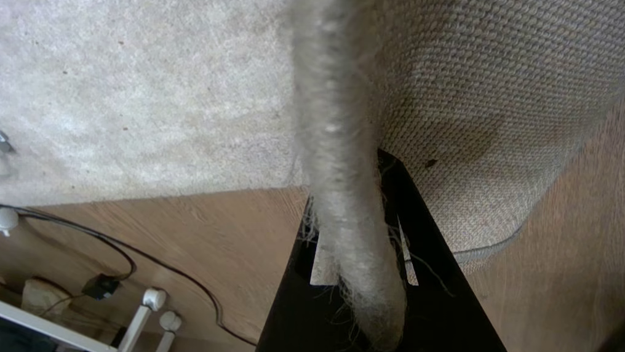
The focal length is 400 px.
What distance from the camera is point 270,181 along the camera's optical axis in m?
0.508

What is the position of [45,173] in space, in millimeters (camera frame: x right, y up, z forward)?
(-418, 4, 635)

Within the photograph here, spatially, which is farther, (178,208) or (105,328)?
(105,328)

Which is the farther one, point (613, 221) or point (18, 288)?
point (18, 288)

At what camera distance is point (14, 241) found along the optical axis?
985mm

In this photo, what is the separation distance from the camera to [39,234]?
2.959ft

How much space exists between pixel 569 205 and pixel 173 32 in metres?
0.440

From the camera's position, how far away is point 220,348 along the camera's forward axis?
1.325m

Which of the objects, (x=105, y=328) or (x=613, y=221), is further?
(x=105, y=328)

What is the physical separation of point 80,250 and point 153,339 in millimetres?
526

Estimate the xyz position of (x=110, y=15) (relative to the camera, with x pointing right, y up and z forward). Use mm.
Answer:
(-182, 144, 366)

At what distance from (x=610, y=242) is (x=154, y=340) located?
1.286 m

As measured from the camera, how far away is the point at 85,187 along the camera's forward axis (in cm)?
64.5

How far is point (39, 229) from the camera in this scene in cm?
87.3

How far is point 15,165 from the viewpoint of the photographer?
2.100 feet

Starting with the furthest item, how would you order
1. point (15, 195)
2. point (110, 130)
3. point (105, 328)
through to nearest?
point (105, 328) → point (15, 195) → point (110, 130)

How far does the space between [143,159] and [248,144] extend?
0.170 meters

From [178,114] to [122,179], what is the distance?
0.207 m

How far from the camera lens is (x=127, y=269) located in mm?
941

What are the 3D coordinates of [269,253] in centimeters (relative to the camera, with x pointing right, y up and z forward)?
(-7.4, -13.3, 69.0)

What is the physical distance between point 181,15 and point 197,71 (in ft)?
0.195

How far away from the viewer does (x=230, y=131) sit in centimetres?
45.1

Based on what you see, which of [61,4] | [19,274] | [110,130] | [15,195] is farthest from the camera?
[19,274]
